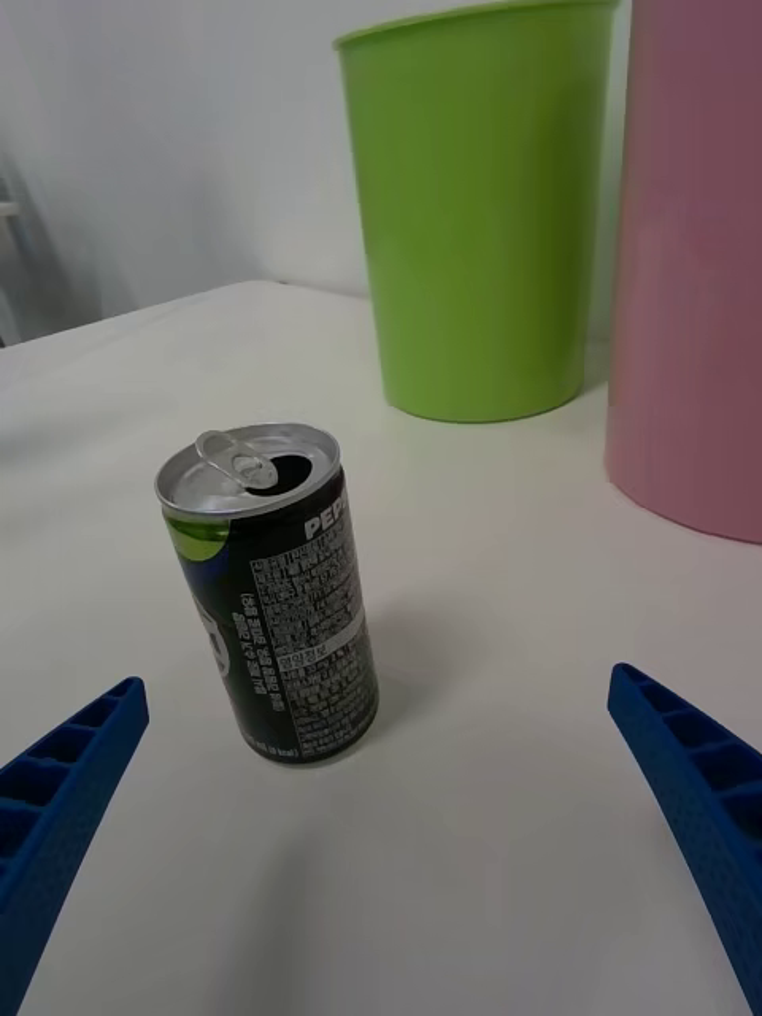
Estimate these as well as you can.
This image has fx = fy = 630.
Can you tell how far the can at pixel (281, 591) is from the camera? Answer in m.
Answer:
0.169 meters.
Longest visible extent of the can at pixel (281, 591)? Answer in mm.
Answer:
112 millimeters.
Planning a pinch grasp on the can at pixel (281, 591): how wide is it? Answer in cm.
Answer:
4.8 centimeters.
